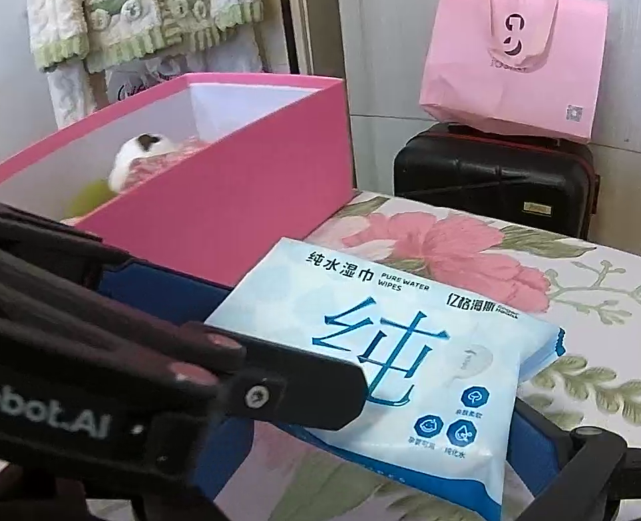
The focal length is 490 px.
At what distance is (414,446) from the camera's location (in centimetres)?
11.2

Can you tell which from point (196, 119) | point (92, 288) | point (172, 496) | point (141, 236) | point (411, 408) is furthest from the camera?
point (196, 119)

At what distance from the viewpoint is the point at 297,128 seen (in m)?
0.345

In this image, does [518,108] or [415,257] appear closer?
[415,257]

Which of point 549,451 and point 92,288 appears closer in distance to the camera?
point 549,451

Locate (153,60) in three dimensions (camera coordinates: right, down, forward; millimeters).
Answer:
(-515, -608, 1364)

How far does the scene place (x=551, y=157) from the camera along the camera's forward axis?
76.4 cm

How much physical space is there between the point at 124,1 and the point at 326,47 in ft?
1.811

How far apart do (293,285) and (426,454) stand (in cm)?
7.2

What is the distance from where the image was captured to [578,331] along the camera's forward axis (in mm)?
269

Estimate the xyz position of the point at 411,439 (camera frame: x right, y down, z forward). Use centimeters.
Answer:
(2.2, 4.3, 11.4)

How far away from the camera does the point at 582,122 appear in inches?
27.67

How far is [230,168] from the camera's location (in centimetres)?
30.3

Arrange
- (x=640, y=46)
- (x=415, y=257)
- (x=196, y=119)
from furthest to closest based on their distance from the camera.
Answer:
(x=640, y=46) → (x=196, y=119) → (x=415, y=257)

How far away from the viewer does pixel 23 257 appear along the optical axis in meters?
0.131

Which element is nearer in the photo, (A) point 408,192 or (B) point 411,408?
(B) point 411,408

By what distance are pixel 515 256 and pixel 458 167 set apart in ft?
1.668

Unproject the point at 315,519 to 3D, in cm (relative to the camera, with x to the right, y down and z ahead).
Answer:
(-0.4, 11.4, 19.9)

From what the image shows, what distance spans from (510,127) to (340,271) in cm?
74.7

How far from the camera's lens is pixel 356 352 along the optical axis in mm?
137

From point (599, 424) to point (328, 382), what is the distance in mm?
179

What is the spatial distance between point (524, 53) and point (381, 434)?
31.78 inches

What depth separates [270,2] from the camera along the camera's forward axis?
1.159 metres
